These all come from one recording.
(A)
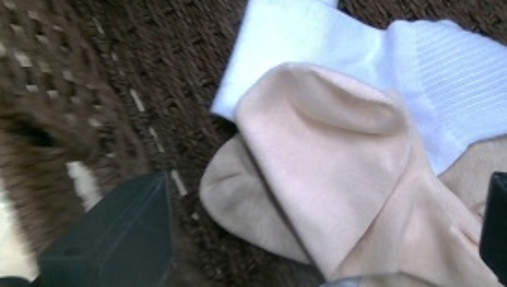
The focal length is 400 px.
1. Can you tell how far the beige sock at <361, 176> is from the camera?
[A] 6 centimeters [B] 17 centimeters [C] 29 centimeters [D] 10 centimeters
B
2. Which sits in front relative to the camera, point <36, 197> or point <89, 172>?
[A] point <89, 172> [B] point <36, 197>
B
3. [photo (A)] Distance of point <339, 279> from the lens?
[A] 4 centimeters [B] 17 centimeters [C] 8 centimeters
B
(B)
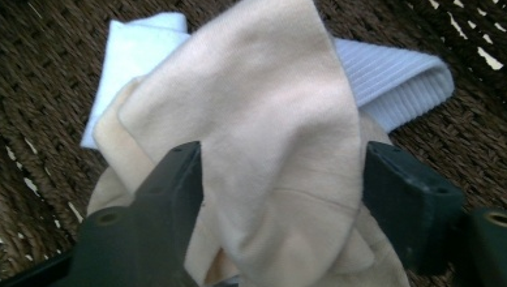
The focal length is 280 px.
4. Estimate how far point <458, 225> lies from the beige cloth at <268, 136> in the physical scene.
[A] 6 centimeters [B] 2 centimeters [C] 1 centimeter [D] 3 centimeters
A
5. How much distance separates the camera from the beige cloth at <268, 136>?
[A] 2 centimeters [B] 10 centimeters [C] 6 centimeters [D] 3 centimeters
B
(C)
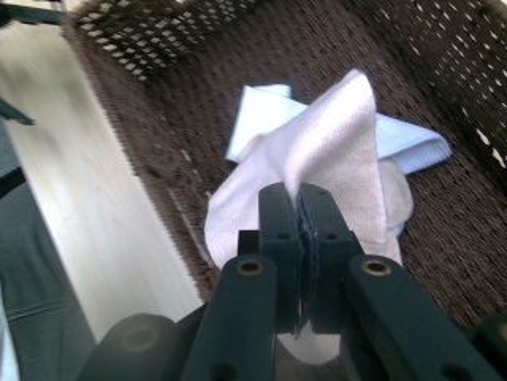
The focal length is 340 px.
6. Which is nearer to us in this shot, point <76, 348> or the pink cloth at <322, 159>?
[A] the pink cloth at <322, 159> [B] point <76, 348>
A
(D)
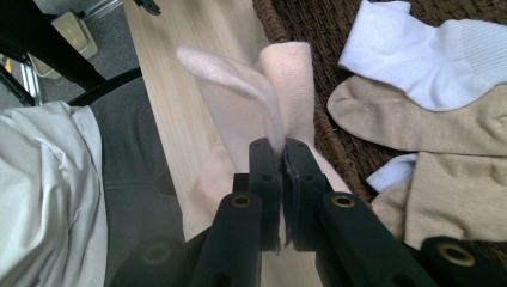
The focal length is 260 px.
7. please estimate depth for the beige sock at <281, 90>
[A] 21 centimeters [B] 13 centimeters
B
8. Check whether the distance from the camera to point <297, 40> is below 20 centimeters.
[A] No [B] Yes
A
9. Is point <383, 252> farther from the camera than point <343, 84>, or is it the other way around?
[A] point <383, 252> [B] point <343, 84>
B
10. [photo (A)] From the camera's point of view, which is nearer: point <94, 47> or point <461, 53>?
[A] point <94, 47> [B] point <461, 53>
B
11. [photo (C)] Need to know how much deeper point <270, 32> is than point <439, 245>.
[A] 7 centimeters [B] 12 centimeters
A
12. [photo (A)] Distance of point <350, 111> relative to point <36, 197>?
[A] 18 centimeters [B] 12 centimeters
B
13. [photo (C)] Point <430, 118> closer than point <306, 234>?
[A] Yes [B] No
B
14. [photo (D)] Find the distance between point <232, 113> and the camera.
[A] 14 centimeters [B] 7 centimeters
A
